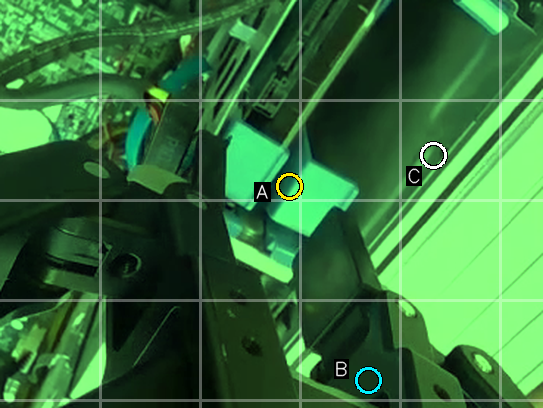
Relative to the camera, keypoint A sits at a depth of 21 centimeters.
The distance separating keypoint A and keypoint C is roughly 5 centimeters.
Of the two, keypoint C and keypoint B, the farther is keypoint C.
